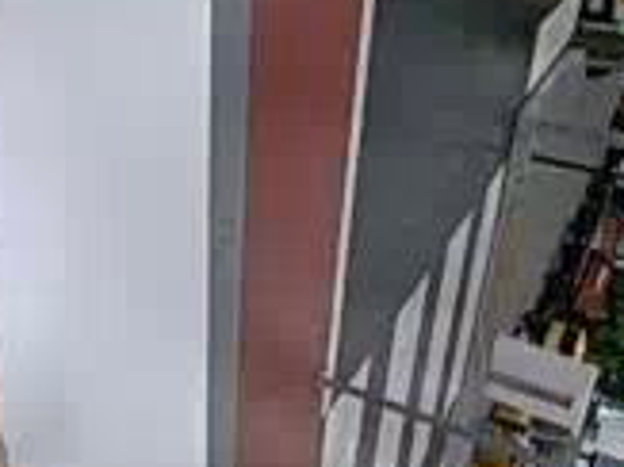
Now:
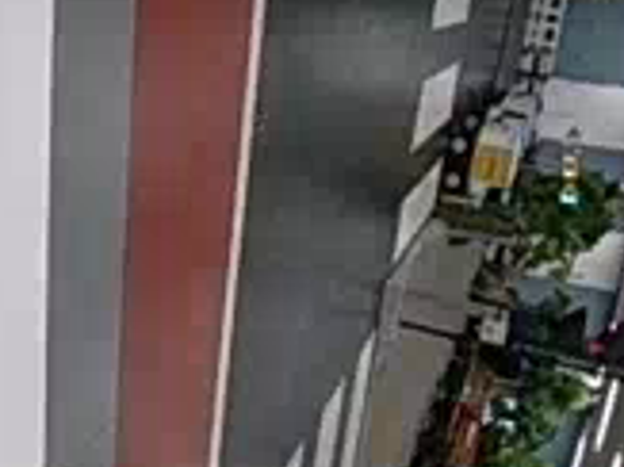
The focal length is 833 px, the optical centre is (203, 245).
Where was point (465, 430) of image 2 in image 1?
[595, 274]
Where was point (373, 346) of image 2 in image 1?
[502, 180]
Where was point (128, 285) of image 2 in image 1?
[252, 96]
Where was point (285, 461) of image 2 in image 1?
[410, 290]
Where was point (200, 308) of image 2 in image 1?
[325, 127]
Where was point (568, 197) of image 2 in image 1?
out of view
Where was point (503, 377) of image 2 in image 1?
out of view
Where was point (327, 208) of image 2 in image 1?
[457, 29]
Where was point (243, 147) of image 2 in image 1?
out of view
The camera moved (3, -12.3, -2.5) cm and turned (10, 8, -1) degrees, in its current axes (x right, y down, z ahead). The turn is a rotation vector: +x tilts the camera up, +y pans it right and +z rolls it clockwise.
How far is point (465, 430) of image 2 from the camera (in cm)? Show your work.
Match in image 1: (595, 274)
Lens distortion: small
Corrected for the turn = (595, 274) rotated by (-10, -8, 1) degrees = (466, 422)
Parallax in y = 422 − 430 = -8 px, too small to triangulate
Estimated depth ≈ 1150.5 cm
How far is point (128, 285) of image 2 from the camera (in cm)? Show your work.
Match in image 1: (252, 96)
Lens distortion: small
Corrected for the turn = (252, 96) rotated by (-10, -8, 1) degrees = (137, 243)
Parallax in y = 243 − 285 = -42 px
Pixels from centre = 243 − 245 = -2 px
Depth = (focal length × move down − pixels from centre × move ahead) ÷ parallax = (833 × (-12.3) − (-2) × (-2.5)) ÷ (-42) = (-10245.9 − 5) ÷ (-42) = -10250.9 ÷ (-42) = 244.1 cm
